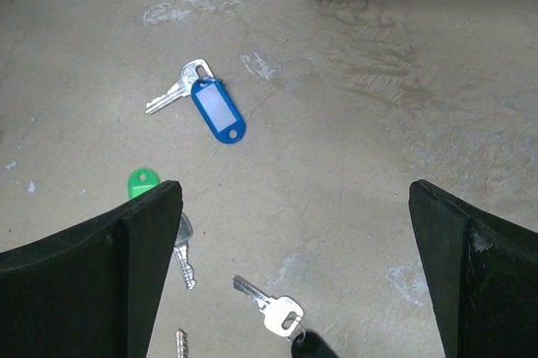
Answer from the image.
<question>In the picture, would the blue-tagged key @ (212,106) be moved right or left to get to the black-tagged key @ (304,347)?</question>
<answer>right</answer>
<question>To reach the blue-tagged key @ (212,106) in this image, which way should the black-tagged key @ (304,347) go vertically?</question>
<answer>up</answer>
